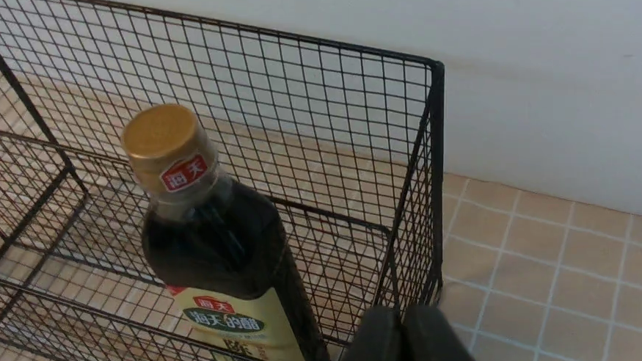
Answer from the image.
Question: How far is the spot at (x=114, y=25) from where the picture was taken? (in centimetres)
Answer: I'd estimate 64.5 cm.

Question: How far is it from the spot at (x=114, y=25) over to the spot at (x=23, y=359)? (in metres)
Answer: About 0.306 m, straight-line.

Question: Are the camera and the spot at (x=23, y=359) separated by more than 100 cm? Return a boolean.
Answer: false

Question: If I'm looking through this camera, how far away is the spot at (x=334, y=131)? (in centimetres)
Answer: Close to 64.9 cm.

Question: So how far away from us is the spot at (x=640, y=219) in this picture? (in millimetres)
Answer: Somewhere near 546 mm.

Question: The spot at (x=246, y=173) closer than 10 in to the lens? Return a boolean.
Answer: false

